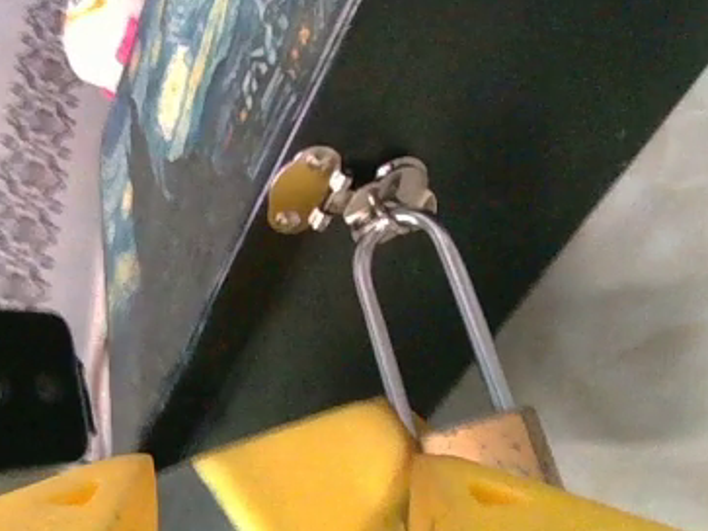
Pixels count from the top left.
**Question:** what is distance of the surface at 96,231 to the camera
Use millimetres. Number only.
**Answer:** 795

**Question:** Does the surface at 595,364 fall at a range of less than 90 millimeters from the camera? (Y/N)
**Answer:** N

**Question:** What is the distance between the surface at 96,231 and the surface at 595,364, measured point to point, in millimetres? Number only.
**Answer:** 693

